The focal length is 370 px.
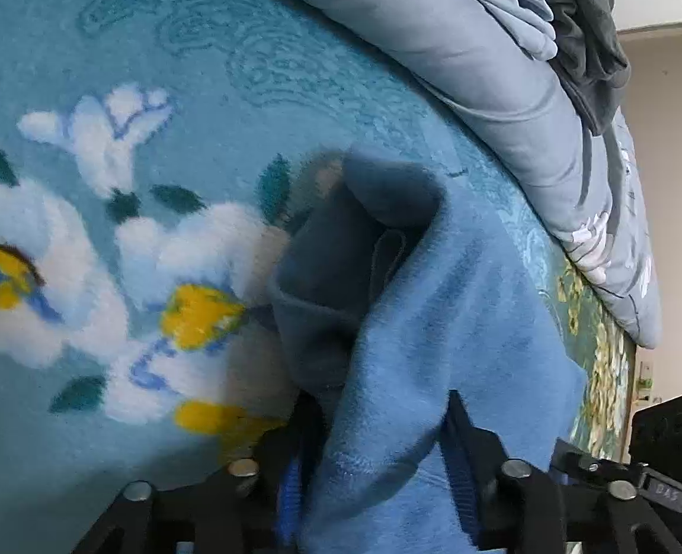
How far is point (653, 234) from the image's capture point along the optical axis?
5.060ft

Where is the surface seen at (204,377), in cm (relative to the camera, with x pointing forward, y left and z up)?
(10.4, 4.3, -3.0)

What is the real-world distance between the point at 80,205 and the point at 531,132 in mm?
236

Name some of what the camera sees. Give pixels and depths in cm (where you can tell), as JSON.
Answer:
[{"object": "teal flowered blanket", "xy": [72, 94]}, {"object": "rolled grey duvet", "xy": [428, 17], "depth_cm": 13.3}, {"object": "blue cloth", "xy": [428, 360], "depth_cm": 9.9}]

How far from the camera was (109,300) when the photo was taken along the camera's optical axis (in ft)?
0.287

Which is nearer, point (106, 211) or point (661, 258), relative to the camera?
point (106, 211)

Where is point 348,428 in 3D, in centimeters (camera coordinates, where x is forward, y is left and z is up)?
(8.7, -0.1, -3.8)

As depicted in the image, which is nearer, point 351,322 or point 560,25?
point 351,322

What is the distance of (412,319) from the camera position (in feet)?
0.326

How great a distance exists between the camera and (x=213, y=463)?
0.336 ft

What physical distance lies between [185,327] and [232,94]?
0.080 meters

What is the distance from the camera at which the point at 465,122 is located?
209 mm

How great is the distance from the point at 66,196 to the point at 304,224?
8.2cm

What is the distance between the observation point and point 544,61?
0.631 feet

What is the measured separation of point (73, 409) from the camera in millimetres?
76

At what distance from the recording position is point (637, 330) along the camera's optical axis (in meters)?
0.606

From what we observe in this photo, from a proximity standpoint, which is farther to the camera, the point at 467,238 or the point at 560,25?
the point at 560,25

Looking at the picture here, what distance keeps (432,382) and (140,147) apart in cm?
11.2
